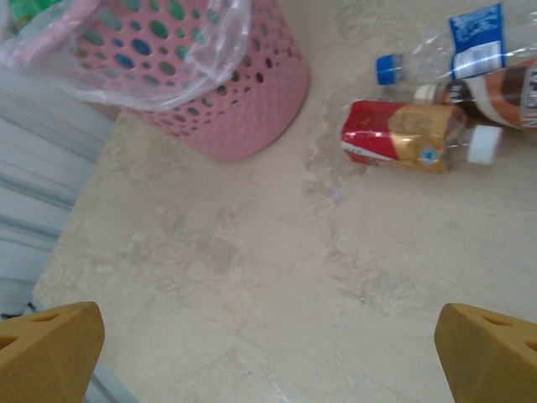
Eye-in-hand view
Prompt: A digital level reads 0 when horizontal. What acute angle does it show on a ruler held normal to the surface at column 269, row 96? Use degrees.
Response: 5

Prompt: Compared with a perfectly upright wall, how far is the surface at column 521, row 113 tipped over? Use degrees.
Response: 23

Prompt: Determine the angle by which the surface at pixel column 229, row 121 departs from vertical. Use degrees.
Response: 6

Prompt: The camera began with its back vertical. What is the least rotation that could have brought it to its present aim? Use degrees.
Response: 51

